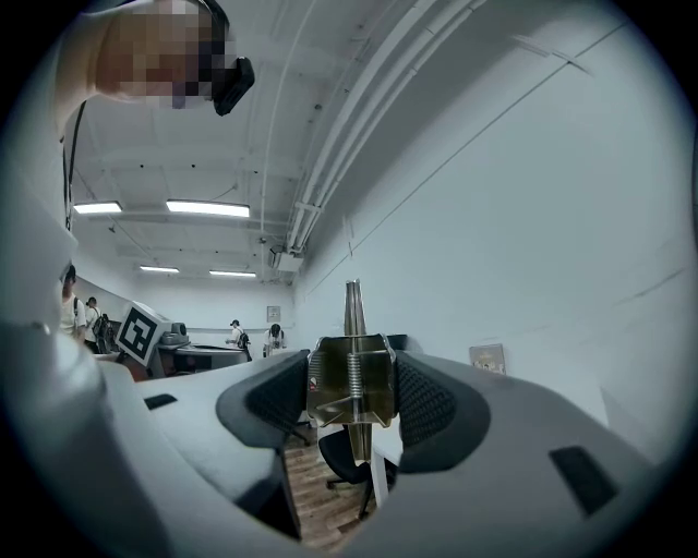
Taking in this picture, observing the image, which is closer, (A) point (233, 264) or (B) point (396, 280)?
(B) point (396, 280)

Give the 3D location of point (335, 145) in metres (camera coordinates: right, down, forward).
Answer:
(-0.139, -1.243, 1.341)

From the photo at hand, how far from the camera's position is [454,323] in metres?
0.835

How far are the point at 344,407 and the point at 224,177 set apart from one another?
135.57 inches

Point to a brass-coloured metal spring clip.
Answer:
(351, 383)

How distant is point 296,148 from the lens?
81.27 inches

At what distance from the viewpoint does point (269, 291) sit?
5.691 metres

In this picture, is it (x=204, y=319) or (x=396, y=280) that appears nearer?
(x=396, y=280)

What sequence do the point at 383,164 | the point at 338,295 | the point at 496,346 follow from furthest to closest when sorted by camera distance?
the point at 338,295 > the point at 383,164 > the point at 496,346

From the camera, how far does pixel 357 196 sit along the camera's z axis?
6.383ft

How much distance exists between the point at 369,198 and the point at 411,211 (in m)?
0.689

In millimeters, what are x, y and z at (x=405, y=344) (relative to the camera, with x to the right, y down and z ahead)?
(422, 535, 1170)

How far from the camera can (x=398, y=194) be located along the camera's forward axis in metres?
1.292

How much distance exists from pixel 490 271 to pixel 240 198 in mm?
3698

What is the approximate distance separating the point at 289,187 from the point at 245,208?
3.489ft

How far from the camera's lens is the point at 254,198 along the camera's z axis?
2.718m

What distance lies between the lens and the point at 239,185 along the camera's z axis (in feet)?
7.827

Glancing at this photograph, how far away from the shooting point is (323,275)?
9.772ft
